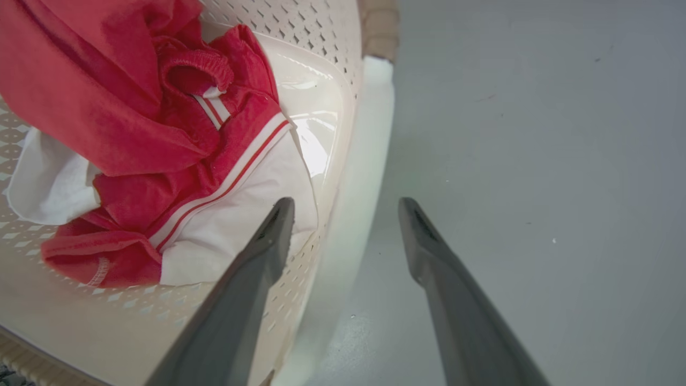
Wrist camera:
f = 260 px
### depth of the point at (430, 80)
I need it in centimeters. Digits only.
22.0

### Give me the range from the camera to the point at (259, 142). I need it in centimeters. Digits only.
24.2

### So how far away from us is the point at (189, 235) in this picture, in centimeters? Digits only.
22.0

